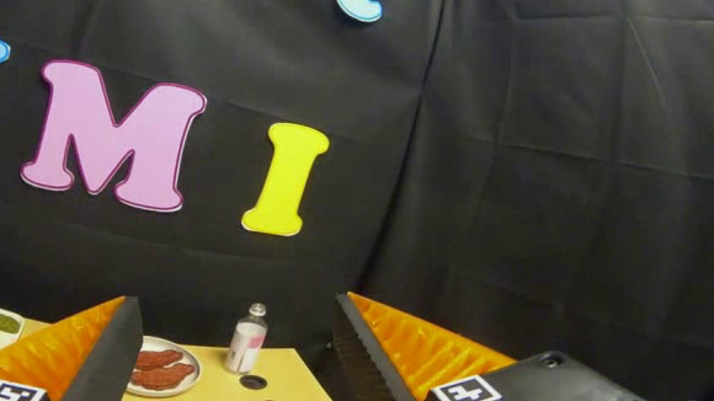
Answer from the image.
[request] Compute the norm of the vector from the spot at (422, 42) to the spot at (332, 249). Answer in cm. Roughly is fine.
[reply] 72 cm
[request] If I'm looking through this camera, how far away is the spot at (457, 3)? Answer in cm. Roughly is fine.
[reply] 110 cm
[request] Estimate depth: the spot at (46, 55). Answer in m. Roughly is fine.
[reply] 0.55 m
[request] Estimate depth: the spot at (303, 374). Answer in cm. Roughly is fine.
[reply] 78 cm
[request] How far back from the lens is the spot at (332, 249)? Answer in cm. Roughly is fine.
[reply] 106 cm
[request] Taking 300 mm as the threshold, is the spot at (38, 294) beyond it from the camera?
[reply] yes
